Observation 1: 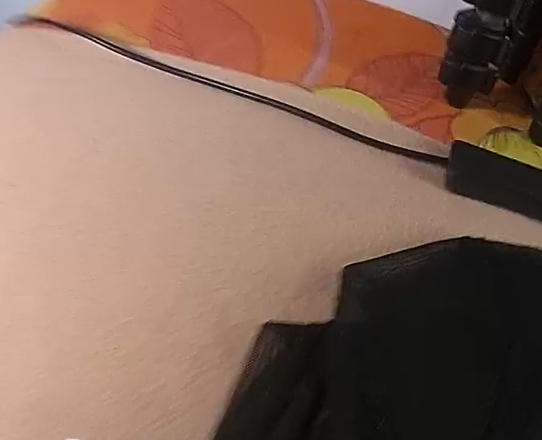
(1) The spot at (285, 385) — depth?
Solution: About 16.1 centimeters
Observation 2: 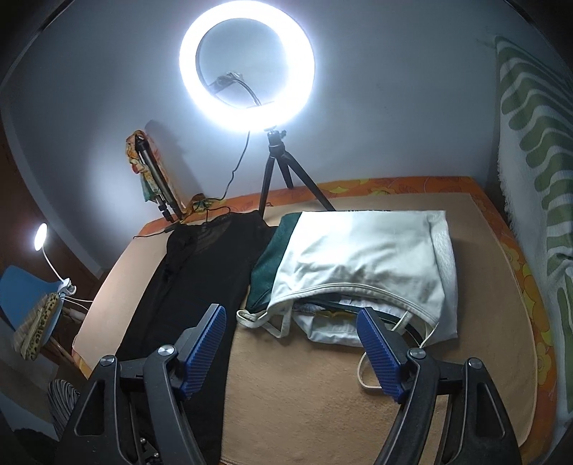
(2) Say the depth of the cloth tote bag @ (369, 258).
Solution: About 26.5 centimeters
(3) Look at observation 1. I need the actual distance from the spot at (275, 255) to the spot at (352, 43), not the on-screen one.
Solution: About 12.6 centimeters
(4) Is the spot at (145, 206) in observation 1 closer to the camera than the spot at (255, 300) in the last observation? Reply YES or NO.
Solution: YES
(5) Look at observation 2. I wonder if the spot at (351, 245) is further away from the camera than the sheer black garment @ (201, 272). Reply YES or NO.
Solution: NO
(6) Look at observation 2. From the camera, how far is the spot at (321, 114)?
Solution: About 41.8 centimeters
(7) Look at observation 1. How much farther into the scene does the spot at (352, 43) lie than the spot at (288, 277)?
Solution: About 6.3 centimeters
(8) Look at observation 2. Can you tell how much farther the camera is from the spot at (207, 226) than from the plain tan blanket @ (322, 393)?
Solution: About 31.3 centimeters
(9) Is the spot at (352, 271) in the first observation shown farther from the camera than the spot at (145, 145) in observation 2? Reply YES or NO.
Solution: NO
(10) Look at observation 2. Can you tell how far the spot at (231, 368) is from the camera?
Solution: About 27.2 centimeters
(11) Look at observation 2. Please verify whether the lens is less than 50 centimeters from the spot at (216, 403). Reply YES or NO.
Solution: YES
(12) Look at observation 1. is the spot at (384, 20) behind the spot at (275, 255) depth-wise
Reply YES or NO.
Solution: YES
